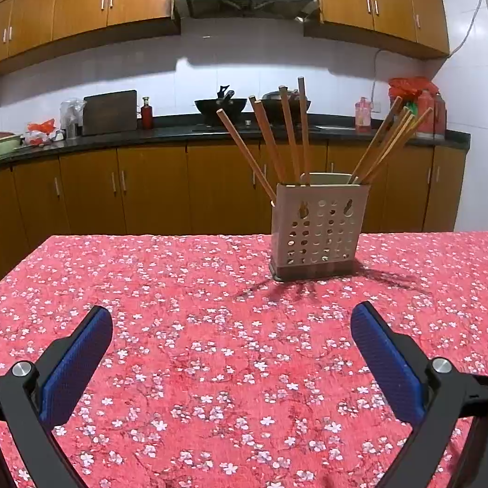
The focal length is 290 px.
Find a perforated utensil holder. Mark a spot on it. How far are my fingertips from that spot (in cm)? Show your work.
Where the fingertips would meet: pixel (231, 298), depth ≈ 13.1 cm
Perforated utensil holder: pixel (316, 220), depth ≈ 37.5 cm
Ahead = object depth - fingertip depth = 37.5 - 13.1 = 24.4 cm
Right of the fingertips ≈ 11.4 cm
Down from the fingertips ≈ -3.9 cm
Total distance = √(ahead² + right² + down²) = √(24.4² + 11.4² + (-3.9)²) = 27.2 cm
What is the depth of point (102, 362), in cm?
25.3
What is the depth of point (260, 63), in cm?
179.1
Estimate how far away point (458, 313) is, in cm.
29.1
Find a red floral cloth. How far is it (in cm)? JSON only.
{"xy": [231, 393], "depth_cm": 22.9}
